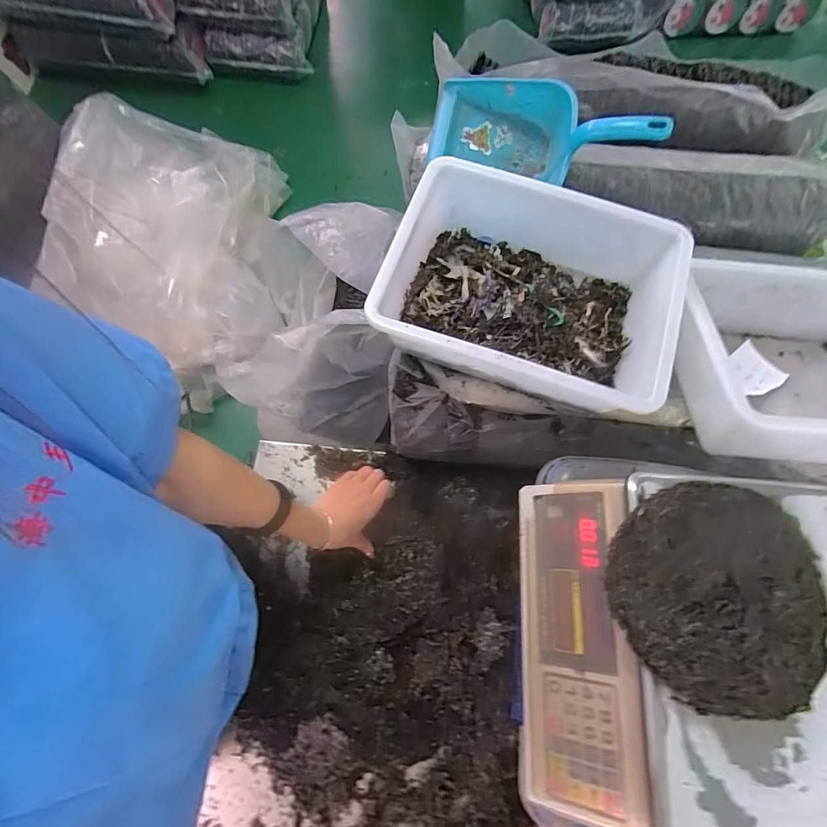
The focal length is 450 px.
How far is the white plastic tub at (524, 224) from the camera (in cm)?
59.4
